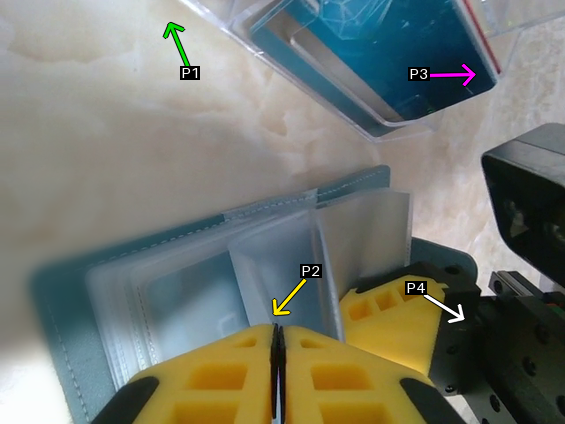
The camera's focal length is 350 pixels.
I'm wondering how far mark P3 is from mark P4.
Roughly 9.9 centimeters.
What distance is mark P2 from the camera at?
Roughly 12.3 centimeters.
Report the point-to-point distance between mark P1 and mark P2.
Roughly 9.9 centimeters.
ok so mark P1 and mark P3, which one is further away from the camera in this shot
Mark P3.
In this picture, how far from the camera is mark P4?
Roughly 14.8 centimeters.
